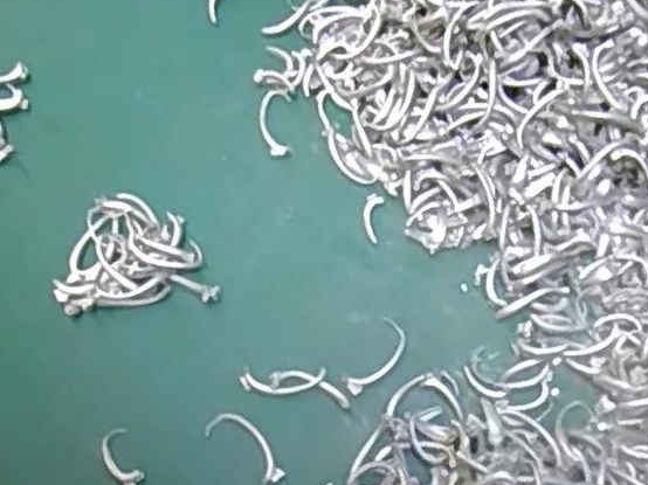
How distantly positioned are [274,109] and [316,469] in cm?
15.0

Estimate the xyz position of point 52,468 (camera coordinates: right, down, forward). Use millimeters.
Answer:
(-96, 80, 306)

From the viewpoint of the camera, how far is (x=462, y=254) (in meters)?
0.34

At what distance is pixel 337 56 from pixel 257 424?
158 millimetres

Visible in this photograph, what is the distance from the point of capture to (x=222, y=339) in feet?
1.06

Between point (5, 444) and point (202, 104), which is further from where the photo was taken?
point (202, 104)

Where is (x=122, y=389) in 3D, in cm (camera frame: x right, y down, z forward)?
(-7.4, 5.4, 31.8)

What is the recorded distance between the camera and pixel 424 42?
1.162 ft

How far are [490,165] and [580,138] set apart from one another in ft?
0.12

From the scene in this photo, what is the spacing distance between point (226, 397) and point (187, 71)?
0.469 feet

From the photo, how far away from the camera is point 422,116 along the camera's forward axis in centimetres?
34.6

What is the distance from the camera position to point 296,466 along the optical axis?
12.02 inches

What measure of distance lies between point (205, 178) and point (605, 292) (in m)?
0.17

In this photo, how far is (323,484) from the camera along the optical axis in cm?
30.2

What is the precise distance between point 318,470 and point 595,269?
5.07 inches

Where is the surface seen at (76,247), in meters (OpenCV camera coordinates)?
(-0.096, 0.002, 0.334)

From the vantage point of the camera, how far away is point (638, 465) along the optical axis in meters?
0.30

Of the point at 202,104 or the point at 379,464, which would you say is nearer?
the point at 379,464

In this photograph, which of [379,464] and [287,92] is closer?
[379,464]

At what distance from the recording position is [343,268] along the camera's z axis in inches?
13.24

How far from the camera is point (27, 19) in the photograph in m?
0.38
